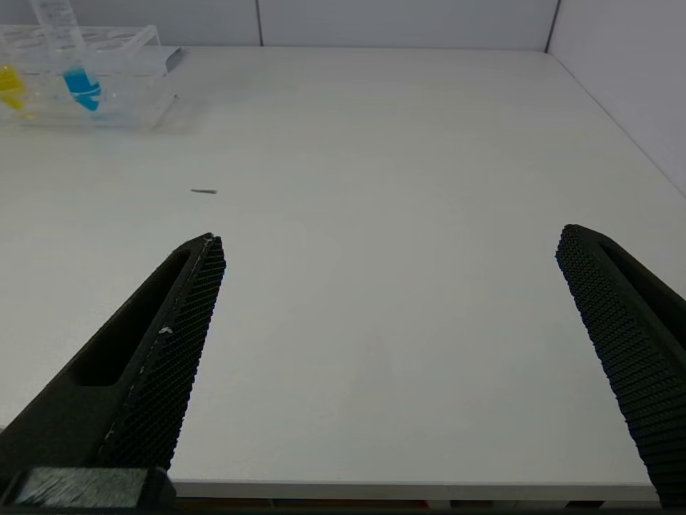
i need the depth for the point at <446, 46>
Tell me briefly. 69.8 cm, roughly.
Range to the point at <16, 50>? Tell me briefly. 50.7 cm or so.
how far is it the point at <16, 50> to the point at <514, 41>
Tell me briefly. Around 64.3 cm.
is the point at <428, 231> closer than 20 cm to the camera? No
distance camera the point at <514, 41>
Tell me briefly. Somewhere near 69.3 cm.
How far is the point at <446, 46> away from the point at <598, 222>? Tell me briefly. Somewhere around 43.6 cm.
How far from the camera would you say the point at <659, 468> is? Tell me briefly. 7.7 cm.
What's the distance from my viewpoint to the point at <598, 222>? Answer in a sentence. Its depth is about 37.6 cm.
